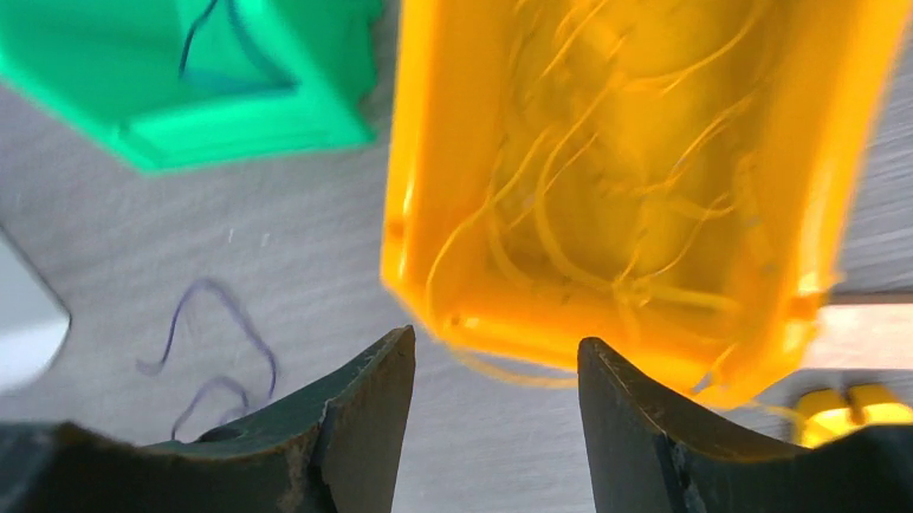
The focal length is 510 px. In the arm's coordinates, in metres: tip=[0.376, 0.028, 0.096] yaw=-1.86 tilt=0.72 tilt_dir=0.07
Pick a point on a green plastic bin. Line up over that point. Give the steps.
Green plastic bin: pixel (196, 82)
Where the gripper would land: (535, 301)
Offset right in the picture ~ -0.175 m
Offset up in the picture ~ 0.091 m
Picture right, in the arm's axes = (cos(yaw), sin(yaw)) = (cos(-1.86), sin(-1.86)) = (-0.285, -0.958)
Picture up, in the arm's axes = (-sin(yaw), cos(yaw)) = (0.958, -0.285)
Move = offset right * picture right + offset up * picture up = -0.175 * (-0.285, -0.958) + 0.091 * (0.958, -0.285) = (0.137, 0.142) m
Target = tip + move = (0.376, 0.028) + (0.137, 0.142) = (0.513, 0.170) m
Distance to move = sqrt(0.137**2 + 0.142**2) = 0.197 m
Lined up before the move (within 0.02 m)? 0.197 >= 0.02, so no
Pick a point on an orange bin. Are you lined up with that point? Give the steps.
Orange bin: pixel (632, 132)
Where the gripper would land: (535, 301)
Offset right in the picture ~ 0.031 m
Offset up in the picture ~ 0.064 m
Picture right, in the arm's axes = (cos(yaw), sin(yaw)) = (cos(-1.86), sin(-1.86)) = (-0.285, -0.958)
Picture up, in the arm's axes = (-sin(yaw), cos(yaw)) = (0.958, -0.285)
Move = offset right * picture right + offset up * picture up = 0.031 * (-0.285, -0.958) + 0.064 * (0.958, -0.285) = (0.052, -0.048) m
Target = tip + move = (0.376, 0.028) + (0.052, -0.048) = (0.428, -0.020) m
Distance to move = sqrt(0.052**2 + (-0.048)**2) = 0.071 m
Lined up (within 0.02 m)? 0.071 >= 0.02, so no
